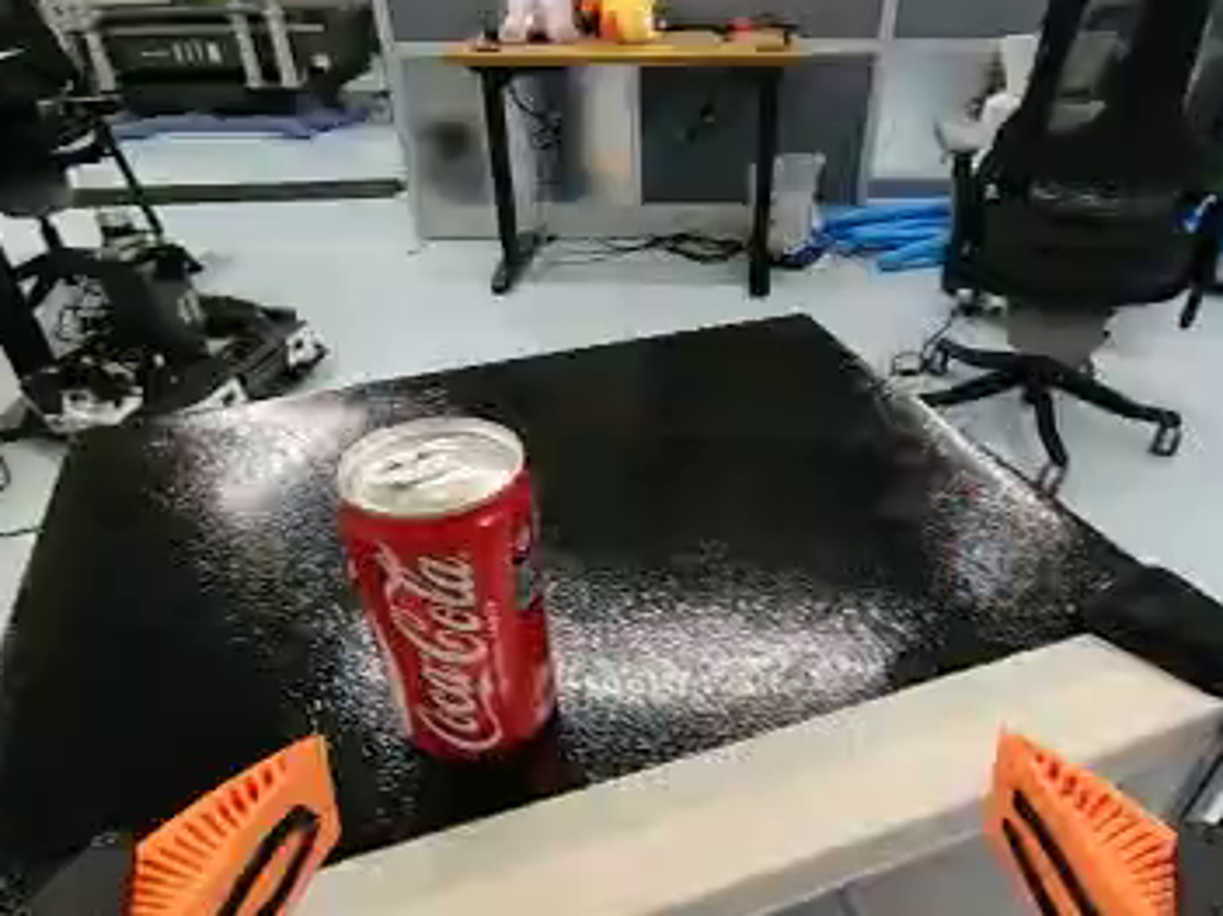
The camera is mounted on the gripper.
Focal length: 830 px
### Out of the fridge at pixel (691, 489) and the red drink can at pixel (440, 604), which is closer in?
Going with the red drink can.

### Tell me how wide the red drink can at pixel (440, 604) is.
About 2.1 in, judging by the image.

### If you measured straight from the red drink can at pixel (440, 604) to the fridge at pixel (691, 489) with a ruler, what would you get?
Straight line: 7.9 in.

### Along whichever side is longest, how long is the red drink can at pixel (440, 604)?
Around 4.5 in long.

